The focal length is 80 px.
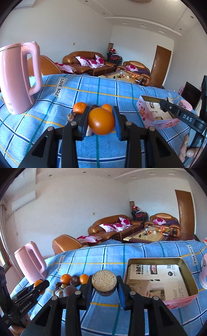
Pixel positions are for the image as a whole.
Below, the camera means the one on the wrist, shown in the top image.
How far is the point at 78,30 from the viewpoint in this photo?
6.976 feet

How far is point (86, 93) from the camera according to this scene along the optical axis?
301mm

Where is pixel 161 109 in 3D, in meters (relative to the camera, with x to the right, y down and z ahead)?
(0.307, 0.109, 0.305)

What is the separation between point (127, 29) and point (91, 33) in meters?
2.276

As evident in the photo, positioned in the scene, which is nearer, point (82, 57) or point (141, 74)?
point (82, 57)

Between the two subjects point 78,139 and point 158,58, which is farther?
point 158,58

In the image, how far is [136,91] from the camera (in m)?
0.353

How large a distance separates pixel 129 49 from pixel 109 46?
47.78 inches

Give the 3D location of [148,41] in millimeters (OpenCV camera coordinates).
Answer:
(2503, -2511, 3094)

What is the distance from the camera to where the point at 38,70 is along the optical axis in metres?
0.176

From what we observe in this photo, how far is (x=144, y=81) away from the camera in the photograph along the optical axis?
2899 millimetres

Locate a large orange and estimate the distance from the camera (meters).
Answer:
(101, 121), 0.090 meters

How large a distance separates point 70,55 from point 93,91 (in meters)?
2.374

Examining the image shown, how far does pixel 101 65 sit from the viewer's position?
2.948 metres

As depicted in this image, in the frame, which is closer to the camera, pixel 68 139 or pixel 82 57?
pixel 68 139

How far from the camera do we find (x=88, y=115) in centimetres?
10.0

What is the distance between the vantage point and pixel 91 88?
0.318 m

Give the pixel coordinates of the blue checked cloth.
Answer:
(90,88)

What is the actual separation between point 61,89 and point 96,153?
25.5 centimetres
